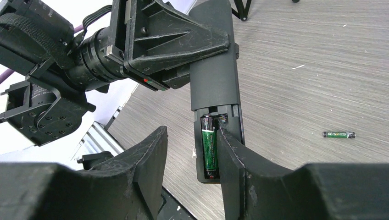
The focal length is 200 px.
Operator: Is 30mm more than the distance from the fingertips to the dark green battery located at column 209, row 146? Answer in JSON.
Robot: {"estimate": true}
